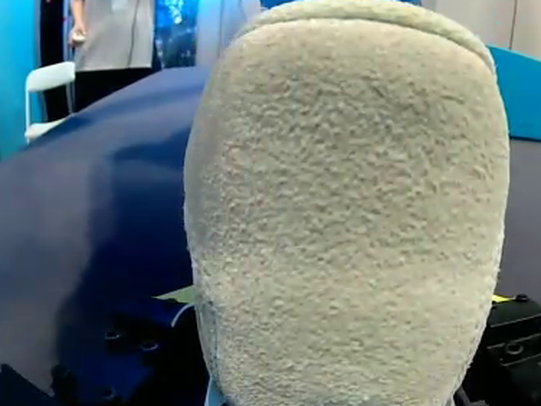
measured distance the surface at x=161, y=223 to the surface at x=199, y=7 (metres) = 2.15
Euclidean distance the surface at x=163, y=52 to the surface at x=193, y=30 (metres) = 0.27
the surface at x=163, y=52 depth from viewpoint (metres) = 1.93
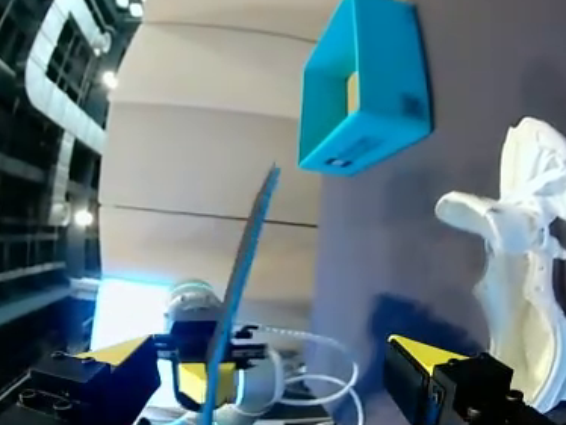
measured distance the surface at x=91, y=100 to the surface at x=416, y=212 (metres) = 6.90
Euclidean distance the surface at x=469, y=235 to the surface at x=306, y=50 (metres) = 2.19
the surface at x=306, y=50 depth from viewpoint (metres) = 2.18
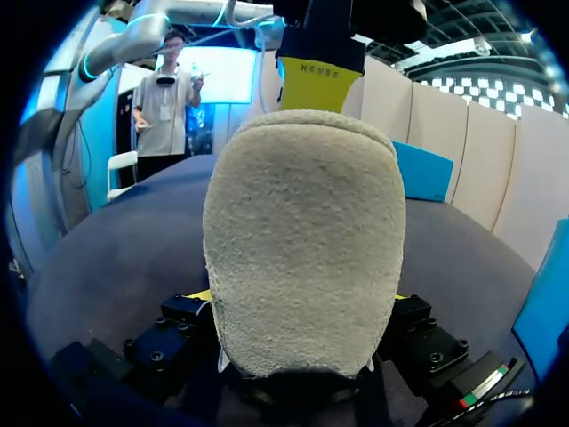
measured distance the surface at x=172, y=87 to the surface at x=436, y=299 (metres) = 1.57
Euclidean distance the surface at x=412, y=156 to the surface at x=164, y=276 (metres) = 0.53
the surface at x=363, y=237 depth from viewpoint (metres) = 0.05
